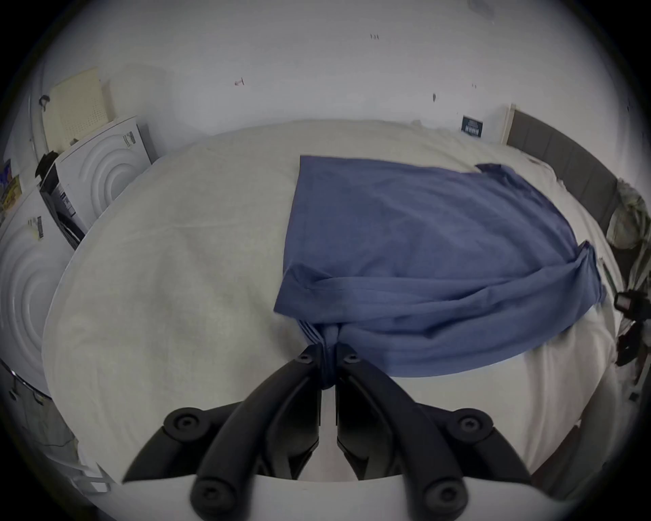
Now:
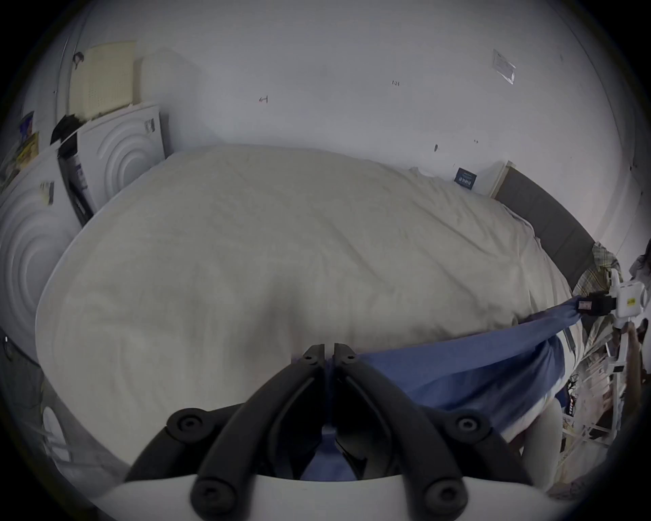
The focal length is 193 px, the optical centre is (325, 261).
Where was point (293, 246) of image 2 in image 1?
[286, 207]
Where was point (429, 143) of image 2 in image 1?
[424, 94]
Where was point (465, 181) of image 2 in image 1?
[472, 129]
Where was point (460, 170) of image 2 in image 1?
[464, 118]
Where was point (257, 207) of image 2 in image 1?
[241, 177]
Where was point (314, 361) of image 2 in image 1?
on the gripper
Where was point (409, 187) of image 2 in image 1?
[416, 135]
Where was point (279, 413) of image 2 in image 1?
on the gripper
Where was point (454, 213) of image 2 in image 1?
[473, 157]
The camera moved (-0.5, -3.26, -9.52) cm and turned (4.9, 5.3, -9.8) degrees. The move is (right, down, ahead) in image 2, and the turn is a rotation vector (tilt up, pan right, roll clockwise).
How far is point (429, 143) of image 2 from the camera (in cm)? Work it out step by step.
Match in image 1: (424, 94)
Lens distortion: too large to triangulate
Depth ≈ 87.3 cm
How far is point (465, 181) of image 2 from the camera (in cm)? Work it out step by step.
Match in image 1: (472, 129)
Lens distortion: too large to triangulate
Depth ≈ 100.8 cm
